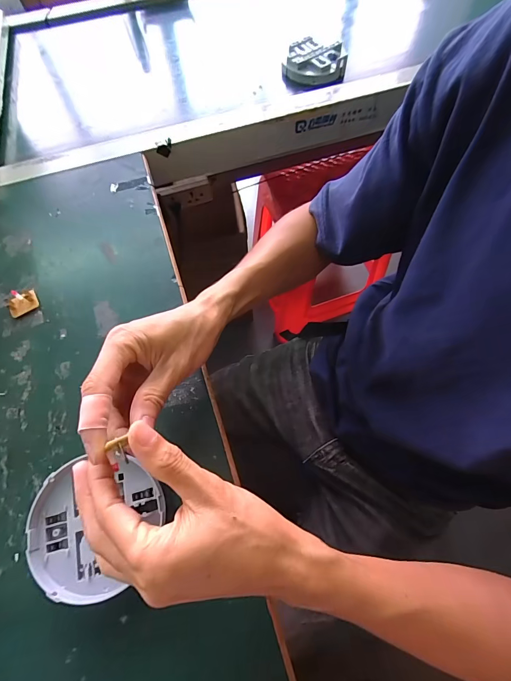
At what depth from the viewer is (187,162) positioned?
0.496 metres

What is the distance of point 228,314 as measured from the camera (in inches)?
11.44

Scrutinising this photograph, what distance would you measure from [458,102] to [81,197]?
420mm

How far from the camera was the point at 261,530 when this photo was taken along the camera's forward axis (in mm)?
193

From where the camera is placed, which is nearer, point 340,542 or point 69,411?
point 69,411

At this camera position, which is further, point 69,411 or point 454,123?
point 69,411

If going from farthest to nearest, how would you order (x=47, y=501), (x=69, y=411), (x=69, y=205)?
(x=69, y=205) > (x=69, y=411) > (x=47, y=501)

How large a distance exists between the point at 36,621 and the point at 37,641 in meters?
0.013

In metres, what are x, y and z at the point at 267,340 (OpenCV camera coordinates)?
(0.043, 0.001, 1.185)

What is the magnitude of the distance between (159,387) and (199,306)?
7.7 cm

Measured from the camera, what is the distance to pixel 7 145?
506mm

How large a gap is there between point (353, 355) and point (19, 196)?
20.01 inches

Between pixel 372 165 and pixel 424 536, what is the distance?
475 mm

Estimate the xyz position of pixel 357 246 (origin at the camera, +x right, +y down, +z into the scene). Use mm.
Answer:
(108, -99, 344)

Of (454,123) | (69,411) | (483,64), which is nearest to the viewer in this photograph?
(483,64)

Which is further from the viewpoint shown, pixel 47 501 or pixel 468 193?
pixel 47 501

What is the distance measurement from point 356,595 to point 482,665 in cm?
9.9

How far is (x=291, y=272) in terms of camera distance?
374mm

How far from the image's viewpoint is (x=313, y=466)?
48.2 centimetres

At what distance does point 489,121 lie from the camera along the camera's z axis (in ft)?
0.658

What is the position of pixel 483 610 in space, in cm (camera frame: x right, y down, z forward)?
(15.6, 18.5, 22.2)

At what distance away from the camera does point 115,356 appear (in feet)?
0.723

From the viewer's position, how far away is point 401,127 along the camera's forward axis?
25.6cm
